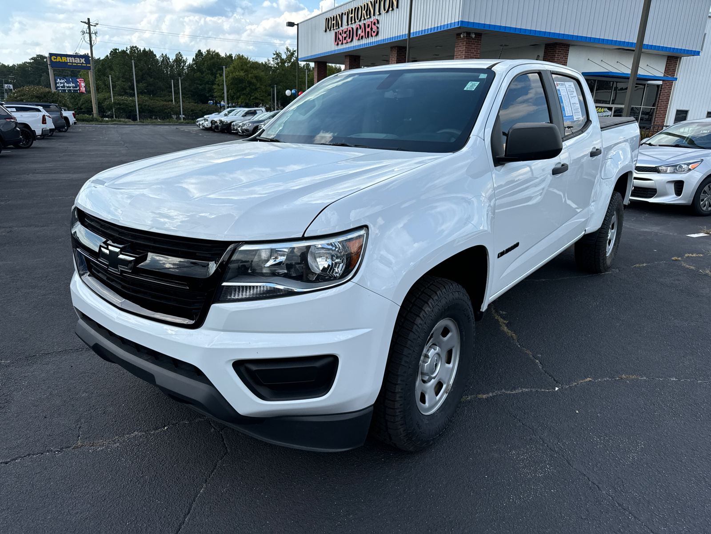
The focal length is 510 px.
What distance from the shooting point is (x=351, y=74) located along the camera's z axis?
12.9ft

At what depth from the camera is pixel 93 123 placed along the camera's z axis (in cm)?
5378

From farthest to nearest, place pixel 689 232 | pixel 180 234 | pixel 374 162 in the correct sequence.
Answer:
pixel 689 232
pixel 374 162
pixel 180 234

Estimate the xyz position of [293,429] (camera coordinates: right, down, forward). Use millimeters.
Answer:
(-241, 631, 1980)

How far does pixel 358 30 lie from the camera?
28312mm

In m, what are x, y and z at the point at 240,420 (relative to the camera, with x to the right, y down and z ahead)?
(-0.44, 0.59, 1.96)

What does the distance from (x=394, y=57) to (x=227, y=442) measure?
88.8ft

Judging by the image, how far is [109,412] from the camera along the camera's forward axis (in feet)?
9.37

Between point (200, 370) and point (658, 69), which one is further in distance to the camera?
point (658, 69)

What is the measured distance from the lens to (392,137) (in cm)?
301

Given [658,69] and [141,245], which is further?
[658,69]

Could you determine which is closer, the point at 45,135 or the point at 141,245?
the point at 141,245

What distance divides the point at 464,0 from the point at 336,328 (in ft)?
69.5

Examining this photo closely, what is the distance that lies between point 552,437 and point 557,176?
178cm

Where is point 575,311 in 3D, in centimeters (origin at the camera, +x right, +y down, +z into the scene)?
(190, 38, 440)

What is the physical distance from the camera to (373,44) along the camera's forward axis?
27.0 meters

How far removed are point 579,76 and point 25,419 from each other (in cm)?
492

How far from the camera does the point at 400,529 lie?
2105 mm

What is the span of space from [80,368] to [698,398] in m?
3.89

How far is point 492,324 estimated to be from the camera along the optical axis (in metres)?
4.12

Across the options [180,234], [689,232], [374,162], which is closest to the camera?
[180,234]

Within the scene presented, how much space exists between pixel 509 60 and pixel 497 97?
0.58 m

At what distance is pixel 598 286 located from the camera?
503cm
